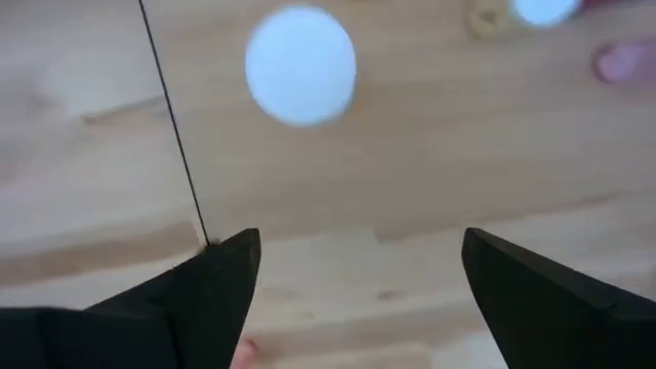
<question>Estimate depth: the surface at (500, 127). Write numbers in words.</question>
<answer>twenty-four centimetres</answer>
<question>How far off is the surface at (92, 154) from whoever took this picture? Write numbers in words.</question>
<answer>twenty-six centimetres</answer>
<question>Report the depth value at the surface at (91, 272). Write numbers in words.</question>
<answer>twenty-nine centimetres</answer>
<question>How far back from the lens is the surface at (372, 209)? Write numbers in words.</question>
<answer>twenty-six centimetres</answer>
<question>Find the depth of the surface at (153, 215). Write numbers in words.</question>
<answer>twenty-seven centimetres</answer>
<question>Camera-to-surface at (346, 204) range? Write numbers in words.</question>
<answer>twenty-six centimetres</answer>
<question>Where along the depth axis is the surface at (495, 222), counting from the camera? Write numbers in words.</question>
<answer>twenty-seven centimetres</answer>
